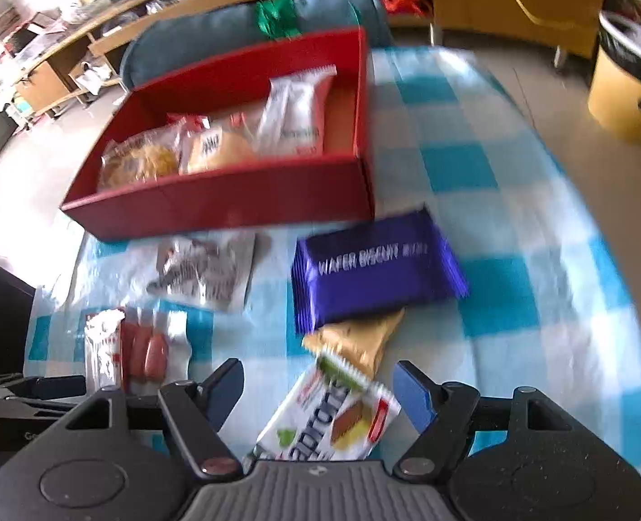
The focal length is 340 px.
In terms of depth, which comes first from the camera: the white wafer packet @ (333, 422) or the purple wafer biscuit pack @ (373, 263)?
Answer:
The white wafer packet
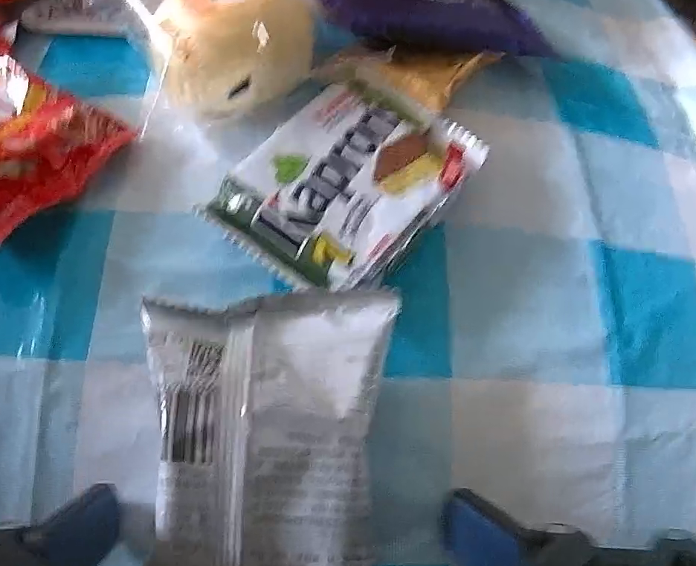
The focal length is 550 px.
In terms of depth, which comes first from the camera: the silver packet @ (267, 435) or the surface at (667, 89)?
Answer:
The silver packet @ (267, 435)
